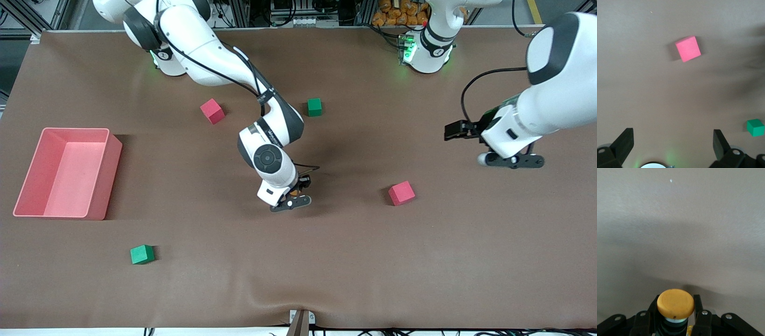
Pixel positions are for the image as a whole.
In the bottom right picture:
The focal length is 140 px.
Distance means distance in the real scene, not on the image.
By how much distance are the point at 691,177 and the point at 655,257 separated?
0.104 m

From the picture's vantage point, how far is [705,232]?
159mm

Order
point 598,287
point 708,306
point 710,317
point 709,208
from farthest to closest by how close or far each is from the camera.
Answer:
1. point 598,287
2. point 708,306
3. point 709,208
4. point 710,317

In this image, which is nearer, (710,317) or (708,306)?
(710,317)

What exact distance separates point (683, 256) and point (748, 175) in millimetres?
116

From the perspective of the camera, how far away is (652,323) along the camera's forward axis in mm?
117

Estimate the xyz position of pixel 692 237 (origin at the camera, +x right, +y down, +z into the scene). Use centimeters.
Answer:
(1.4, -1.8, 16.6)

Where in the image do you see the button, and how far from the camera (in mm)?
(676,304), 130 mm

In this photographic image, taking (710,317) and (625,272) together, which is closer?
(710,317)

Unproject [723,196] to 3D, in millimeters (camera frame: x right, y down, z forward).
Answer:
(48, -62, 149)

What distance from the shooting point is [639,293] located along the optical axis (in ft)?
0.610

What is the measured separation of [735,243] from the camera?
0.158m

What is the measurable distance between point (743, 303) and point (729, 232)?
91 mm

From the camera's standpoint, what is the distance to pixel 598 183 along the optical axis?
6.75 inches

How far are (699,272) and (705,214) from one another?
7.1 cm

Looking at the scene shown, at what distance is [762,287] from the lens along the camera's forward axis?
160 mm

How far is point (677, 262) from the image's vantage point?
173 millimetres

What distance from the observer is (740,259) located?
159mm
